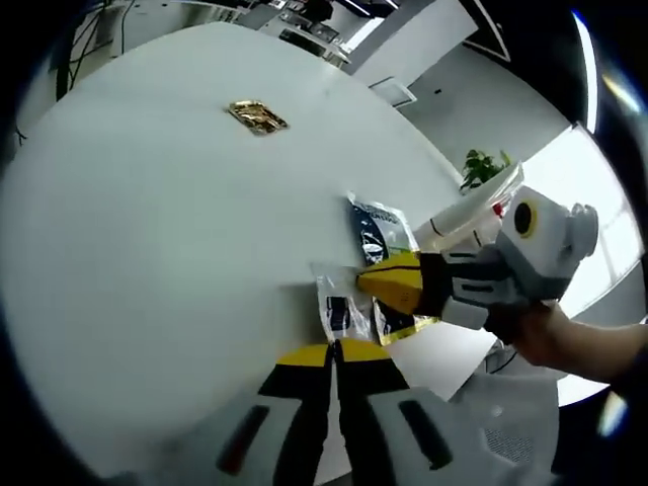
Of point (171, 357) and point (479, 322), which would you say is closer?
point (171, 357)

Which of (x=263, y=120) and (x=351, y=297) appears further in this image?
(x=263, y=120)

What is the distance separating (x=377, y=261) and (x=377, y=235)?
0.033 m

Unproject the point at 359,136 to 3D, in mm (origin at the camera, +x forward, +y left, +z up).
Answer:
(363, -60, 198)

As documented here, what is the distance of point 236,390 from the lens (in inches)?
3.47

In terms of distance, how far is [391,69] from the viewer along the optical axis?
201.2cm

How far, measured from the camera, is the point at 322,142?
0.266m

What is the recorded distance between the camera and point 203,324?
0.096 meters

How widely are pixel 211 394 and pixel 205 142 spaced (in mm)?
190

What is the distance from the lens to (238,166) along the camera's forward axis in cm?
16.3

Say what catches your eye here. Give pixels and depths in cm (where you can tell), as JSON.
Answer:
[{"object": "small gold packet", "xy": [259, 116], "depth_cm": 21.2}, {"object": "small clear sachet", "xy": [337, 309]}]

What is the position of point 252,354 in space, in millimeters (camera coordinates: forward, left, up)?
(105, 43, -65)

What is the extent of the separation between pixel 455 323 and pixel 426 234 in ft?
0.593

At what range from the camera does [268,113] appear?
22.6cm

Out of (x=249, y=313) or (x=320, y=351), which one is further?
(x=249, y=313)

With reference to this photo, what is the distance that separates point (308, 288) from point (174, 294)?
3.55 inches

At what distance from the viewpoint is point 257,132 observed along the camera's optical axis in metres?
0.199

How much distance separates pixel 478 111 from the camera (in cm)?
194.1
